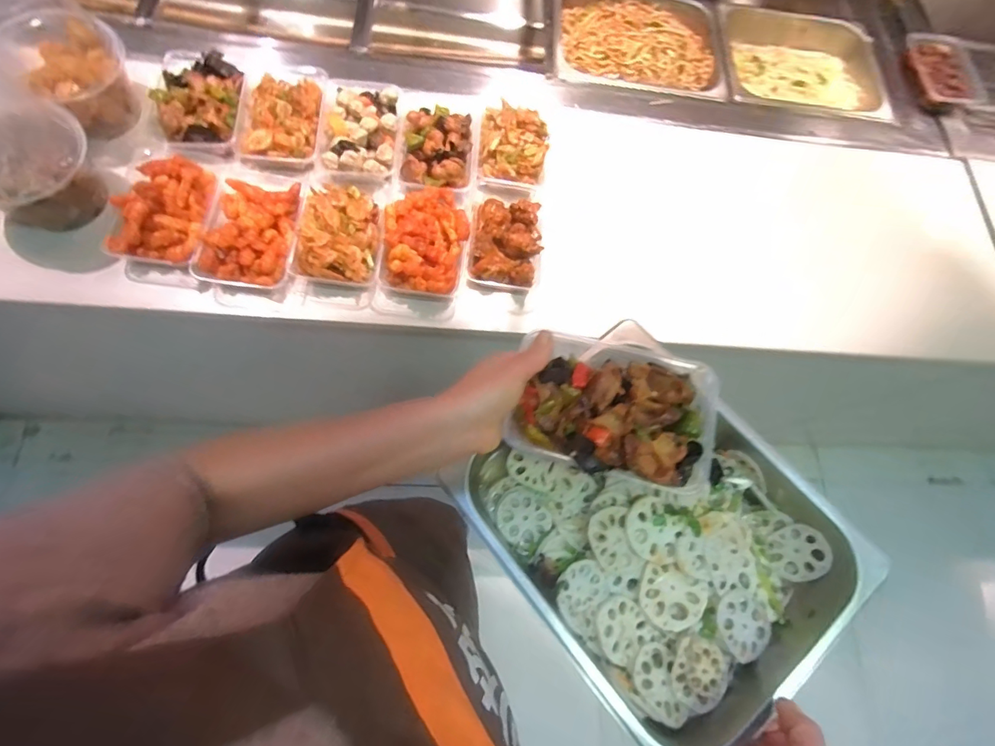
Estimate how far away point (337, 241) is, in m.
0.596
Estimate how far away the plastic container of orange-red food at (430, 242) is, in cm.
62.0
